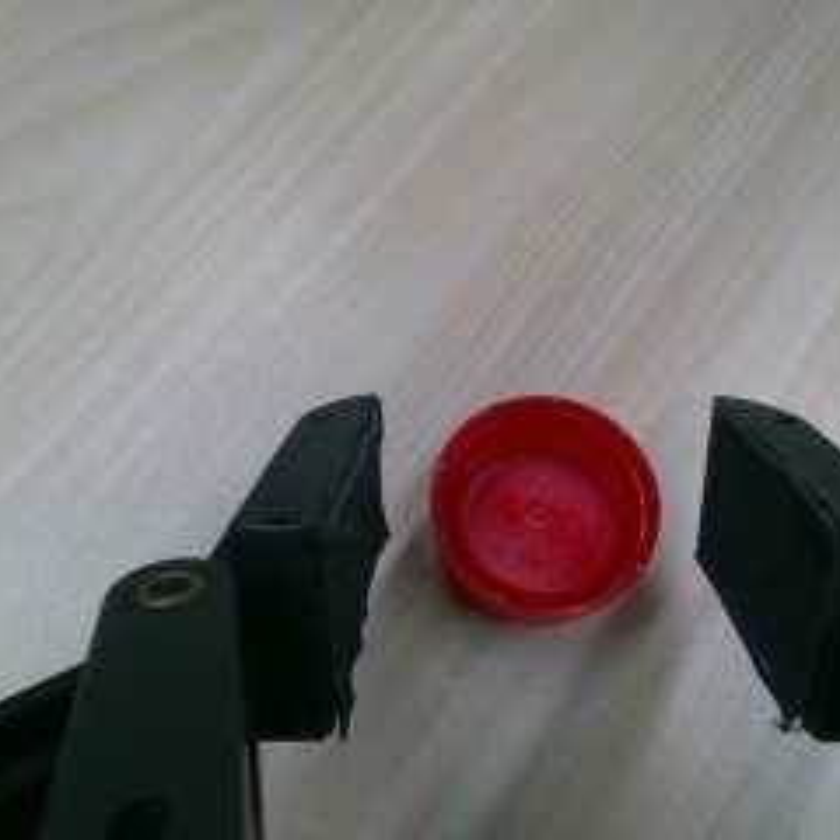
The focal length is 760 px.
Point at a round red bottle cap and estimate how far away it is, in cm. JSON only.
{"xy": [540, 481], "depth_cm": 12.0}
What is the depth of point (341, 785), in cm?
10.3
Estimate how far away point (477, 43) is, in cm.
16.5
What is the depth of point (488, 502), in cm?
11.8
